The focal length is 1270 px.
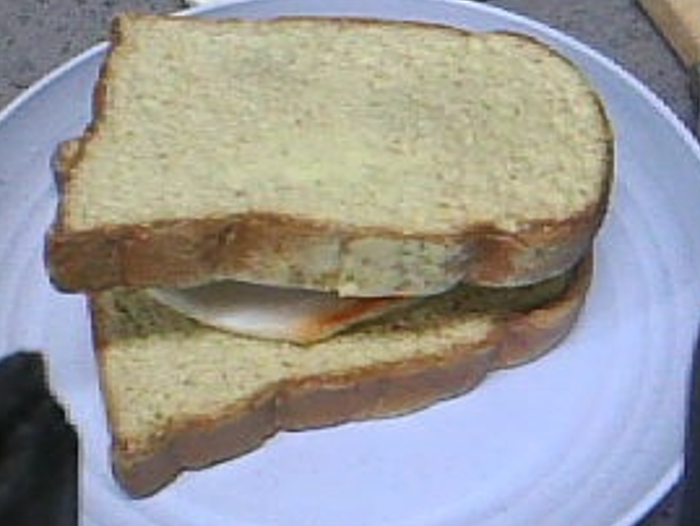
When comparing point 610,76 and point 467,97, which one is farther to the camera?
point 610,76

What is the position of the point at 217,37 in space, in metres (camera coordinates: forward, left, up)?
(0.371, 0.039, 0.066)

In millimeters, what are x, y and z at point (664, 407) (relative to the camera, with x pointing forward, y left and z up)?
(328, -81, -37)

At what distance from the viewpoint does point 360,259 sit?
0.31 m

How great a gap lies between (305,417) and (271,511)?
0.082 ft

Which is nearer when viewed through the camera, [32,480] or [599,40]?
[32,480]

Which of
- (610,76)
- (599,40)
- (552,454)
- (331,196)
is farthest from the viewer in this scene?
(599,40)

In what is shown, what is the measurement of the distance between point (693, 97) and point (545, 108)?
92 mm

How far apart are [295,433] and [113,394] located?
0.05 meters

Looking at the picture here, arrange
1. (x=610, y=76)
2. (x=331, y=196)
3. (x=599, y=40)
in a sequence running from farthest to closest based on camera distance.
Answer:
(x=599, y=40) > (x=610, y=76) > (x=331, y=196)

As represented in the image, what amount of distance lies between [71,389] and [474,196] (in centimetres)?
12.1

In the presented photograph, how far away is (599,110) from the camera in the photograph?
350 millimetres

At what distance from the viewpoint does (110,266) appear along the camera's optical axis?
0.31 metres

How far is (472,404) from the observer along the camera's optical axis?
34.4cm

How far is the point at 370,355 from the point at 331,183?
0.05 meters

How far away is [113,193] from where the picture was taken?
31.0 centimetres

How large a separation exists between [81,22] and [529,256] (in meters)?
0.23

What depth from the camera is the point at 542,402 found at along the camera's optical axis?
34.3 cm

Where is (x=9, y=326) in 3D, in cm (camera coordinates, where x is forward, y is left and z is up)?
(35.9, 9.4, -1.7)

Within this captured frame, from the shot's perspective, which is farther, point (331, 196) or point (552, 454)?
point (552, 454)

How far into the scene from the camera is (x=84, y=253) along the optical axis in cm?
30.2

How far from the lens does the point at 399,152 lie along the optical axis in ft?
1.08

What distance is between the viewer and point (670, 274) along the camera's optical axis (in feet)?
1.17
